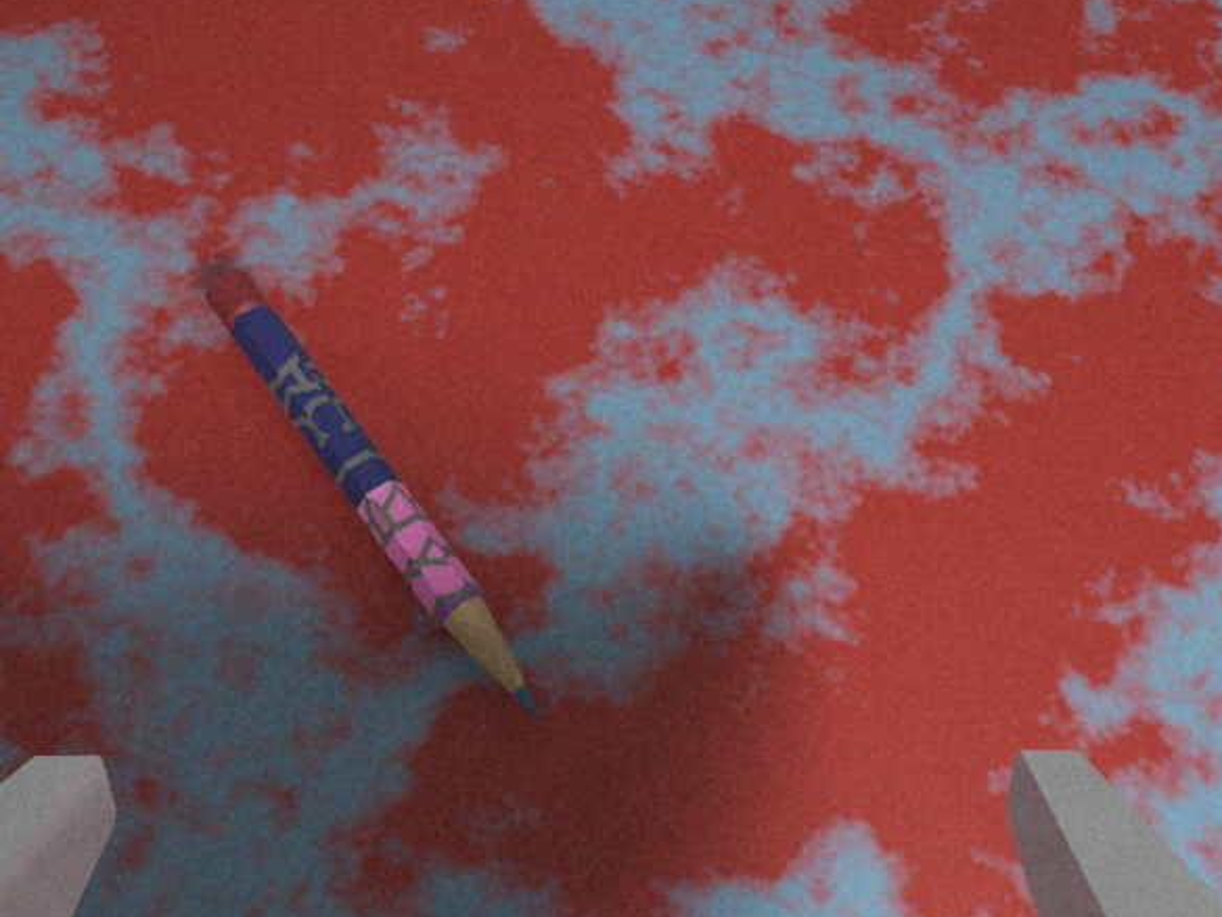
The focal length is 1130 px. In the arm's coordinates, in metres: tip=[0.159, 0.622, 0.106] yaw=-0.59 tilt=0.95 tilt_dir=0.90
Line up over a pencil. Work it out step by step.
Pencil: pixel (365, 476)
Going straight down, the gripper lands at: (553, 833)
Error right in the picture ≈ -0.031 m
Error up in the picture ≈ 0.050 m
Picture right, in the arm's axes = (cos(yaw), sin(yaw)) = (cos(-0.59), sin(-0.59)) = (0.831, -0.556)
Picture up, in the arm's axes = (-sin(yaw), cos(yaw)) = (0.556, 0.831)
Move = error right × picture right + error up × picture up = -0.031 × (0.831, -0.556) + 0.050 × (0.556, 0.831) = (0.002, 0.059) m
New position = tip + move = (0.159, 0.622) + (0.002, 0.059) = (0.161, 0.681) m
Length of the move = √(0.002² + 0.059²) = 0.059 m
Lined up already (within 0.02 m)? 0.059 ≥ 0.02, so no
